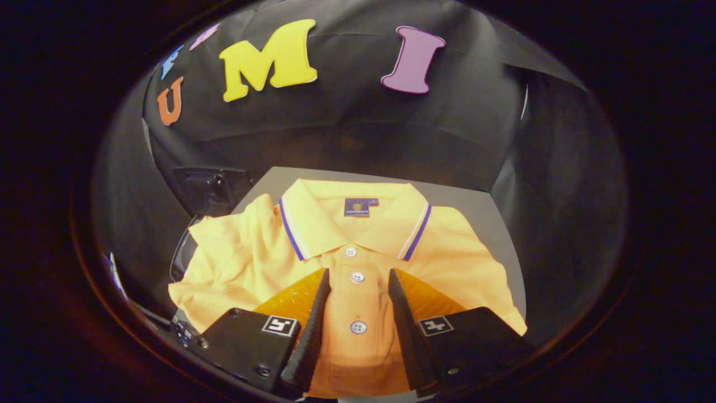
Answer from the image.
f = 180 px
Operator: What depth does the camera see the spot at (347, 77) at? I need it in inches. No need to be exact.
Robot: I'd estimate 15 in.
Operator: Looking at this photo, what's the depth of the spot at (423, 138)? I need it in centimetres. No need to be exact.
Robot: The spot at (423, 138) sits about 52 cm away.
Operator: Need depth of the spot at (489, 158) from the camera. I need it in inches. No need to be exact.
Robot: I'd estimate 19 in.
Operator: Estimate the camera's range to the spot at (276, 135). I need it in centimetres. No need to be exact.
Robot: The spot at (276, 135) sits about 54 cm away.
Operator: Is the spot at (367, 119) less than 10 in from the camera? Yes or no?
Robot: no
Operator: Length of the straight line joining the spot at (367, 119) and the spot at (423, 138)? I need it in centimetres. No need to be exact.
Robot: Best guess: 19 cm.
